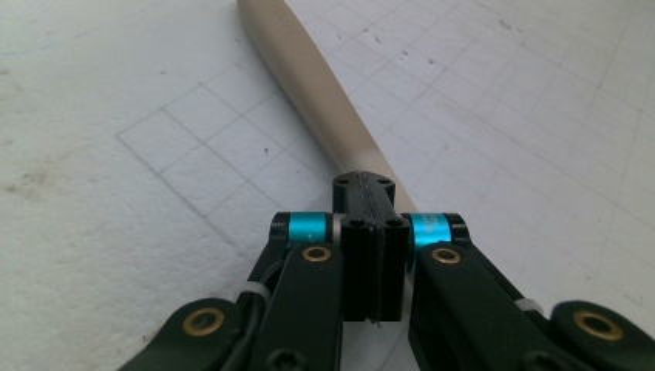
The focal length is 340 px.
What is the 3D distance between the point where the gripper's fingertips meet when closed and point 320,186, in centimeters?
1.8

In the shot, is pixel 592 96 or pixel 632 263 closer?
pixel 632 263

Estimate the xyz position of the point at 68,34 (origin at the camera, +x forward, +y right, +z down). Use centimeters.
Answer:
(14.5, -11.3, -6.6)

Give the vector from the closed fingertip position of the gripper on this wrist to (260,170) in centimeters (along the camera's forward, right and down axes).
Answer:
(1.1, -3.5, -1.3)

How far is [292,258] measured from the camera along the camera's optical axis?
0.220ft

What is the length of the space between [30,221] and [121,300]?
0.130 ft

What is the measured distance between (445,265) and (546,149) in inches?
4.88

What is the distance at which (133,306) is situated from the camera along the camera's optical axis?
0.309ft

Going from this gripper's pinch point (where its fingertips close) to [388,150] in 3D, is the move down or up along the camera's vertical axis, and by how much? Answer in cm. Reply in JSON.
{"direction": "up", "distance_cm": 2.2}

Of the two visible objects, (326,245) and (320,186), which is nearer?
(326,245)

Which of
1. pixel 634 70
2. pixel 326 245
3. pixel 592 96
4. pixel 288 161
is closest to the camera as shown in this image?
pixel 326 245

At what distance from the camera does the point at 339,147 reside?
0.116m

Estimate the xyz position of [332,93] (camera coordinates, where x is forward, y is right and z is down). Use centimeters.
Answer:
(13.2, 0.2, -3.6)

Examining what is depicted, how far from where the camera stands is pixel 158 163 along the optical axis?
0.119 meters

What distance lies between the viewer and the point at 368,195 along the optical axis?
87 mm

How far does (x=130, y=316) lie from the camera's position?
0.093m

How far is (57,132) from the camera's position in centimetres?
11.9

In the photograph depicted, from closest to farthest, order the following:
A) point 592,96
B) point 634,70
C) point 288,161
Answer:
point 288,161 < point 592,96 < point 634,70

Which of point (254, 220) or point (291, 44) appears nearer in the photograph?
point (254, 220)

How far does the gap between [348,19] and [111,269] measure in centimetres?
16.2

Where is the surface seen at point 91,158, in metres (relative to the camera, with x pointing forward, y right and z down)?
(0.116, -0.082, -0.009)

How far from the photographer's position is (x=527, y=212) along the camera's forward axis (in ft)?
0.439

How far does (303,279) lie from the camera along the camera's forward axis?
0.061m

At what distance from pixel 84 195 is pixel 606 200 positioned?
8.03 inches

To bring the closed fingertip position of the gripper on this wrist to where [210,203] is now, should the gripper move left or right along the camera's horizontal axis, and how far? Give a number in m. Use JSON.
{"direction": "left", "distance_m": 0.049}

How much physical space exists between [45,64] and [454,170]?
0.565ft

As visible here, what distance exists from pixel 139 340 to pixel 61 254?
1.43 inches
